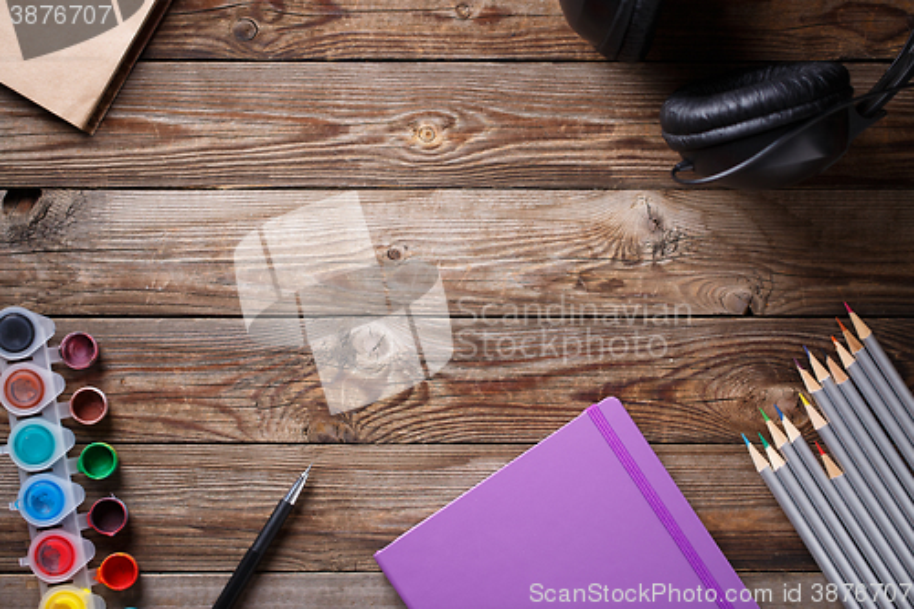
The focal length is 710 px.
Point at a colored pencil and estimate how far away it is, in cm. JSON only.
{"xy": [832, 514], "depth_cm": 32.3}
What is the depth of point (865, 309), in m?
0.336
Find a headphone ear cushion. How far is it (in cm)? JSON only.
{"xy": [752, 103], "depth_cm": 28.4}
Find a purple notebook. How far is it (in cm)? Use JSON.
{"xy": [569, 531], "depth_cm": 32.4}
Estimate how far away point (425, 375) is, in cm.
33.5
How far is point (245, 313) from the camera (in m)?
0.335
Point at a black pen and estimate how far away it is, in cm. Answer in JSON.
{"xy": [260, 545], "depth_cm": 32.2}
